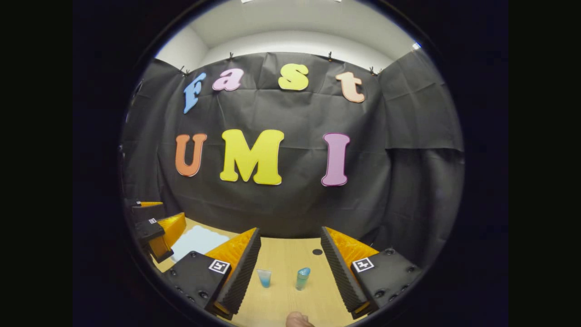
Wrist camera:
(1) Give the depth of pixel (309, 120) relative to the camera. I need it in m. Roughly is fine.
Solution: 0.74m
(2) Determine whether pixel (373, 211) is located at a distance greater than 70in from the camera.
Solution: no
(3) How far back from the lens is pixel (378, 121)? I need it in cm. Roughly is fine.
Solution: 81cm
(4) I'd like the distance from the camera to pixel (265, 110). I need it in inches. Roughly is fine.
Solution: 29in
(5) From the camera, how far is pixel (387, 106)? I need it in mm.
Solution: 806mm
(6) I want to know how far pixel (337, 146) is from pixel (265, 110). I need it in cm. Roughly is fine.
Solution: 46cm
